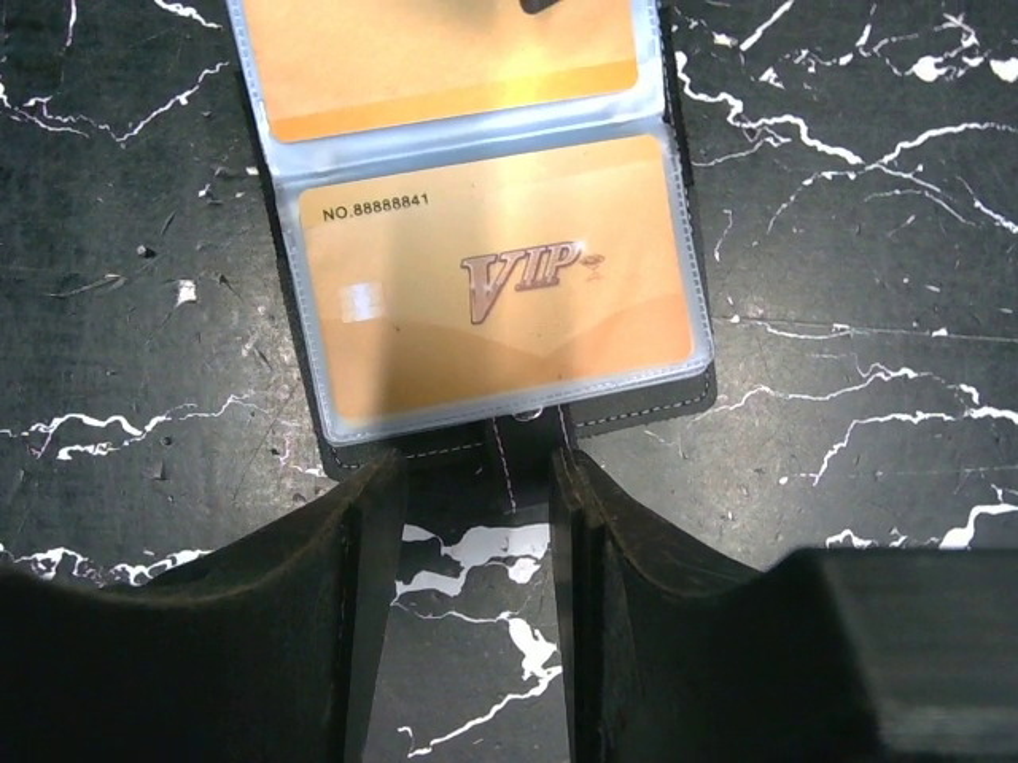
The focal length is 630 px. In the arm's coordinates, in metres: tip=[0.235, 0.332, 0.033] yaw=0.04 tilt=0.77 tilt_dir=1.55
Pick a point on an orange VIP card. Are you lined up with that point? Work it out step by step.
Orange VIP card: at (347, 64)
Where the gripper would land, going straight down: (474, 445)
Offset right in the picture: about -0.028 m
Offset up in the picture: about 0.089 m
Picture right, in the arm's axes = (cos(yaw), sin(yaw)) = (cos(0.04), sin(0.04)) = (0.999, 0.040)
Picture up, in the arm's axes = (-sin(yaw), cos(yaw)) = (-0.040, 0.999)
Move = offset right * picture right + offset up * picture up = -0.028 * (0.999, 0.040) + 0.089 * (-0.040, 0.999) = (-0.032, 0.088) m
New position = tip + move = (0.235, 0.332) + (-0.032, 0.088) = (0.203, 0.420) m
Distance to move = sqrt((-0.032)^2 + 0.088^2) = 0.094 m
Lined up (within 0.02 m)? 0.094 >= 0.02, so no
